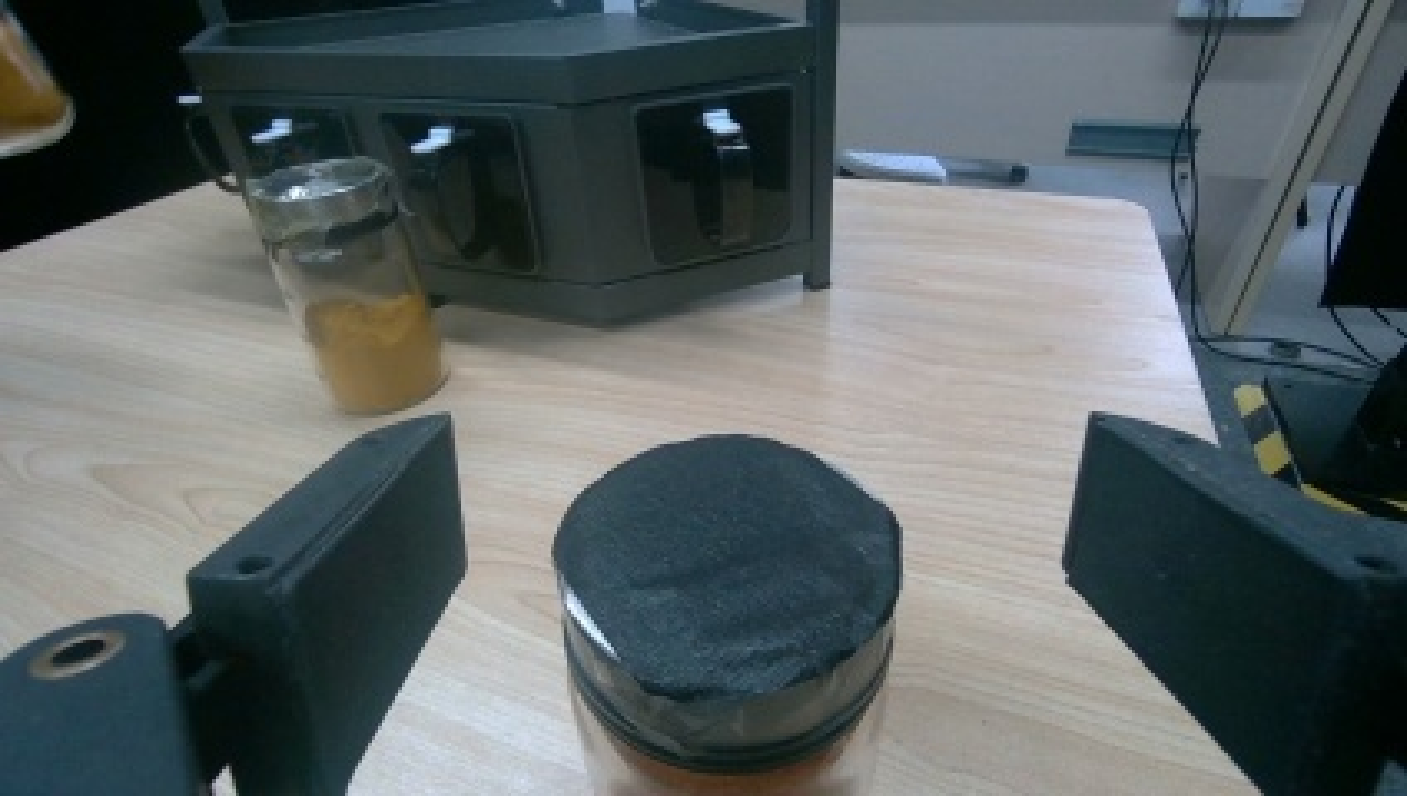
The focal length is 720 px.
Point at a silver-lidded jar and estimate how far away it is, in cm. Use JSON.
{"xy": [350, 286], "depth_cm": 36.3}
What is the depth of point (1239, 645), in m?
0.072
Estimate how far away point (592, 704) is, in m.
0.126
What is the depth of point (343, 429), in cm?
38.6
